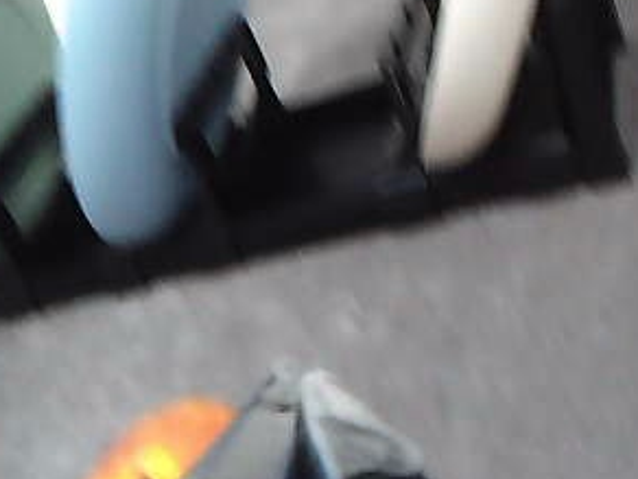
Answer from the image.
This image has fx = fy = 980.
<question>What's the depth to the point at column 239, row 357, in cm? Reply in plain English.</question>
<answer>The camera is 41.1 centimeters from the point at column 239, row 357.</answer>
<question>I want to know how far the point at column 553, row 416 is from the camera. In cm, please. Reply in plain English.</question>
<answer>Around 31.2 centimeters.</answer>
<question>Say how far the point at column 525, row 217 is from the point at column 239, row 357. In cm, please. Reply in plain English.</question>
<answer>~13.1 centimeters</answer>
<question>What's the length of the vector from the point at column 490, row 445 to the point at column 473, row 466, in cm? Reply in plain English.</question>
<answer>roughly 1.0 centimeters</answer>
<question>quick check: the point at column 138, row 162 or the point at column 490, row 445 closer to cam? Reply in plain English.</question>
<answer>the point at column 490, row 445</answer>
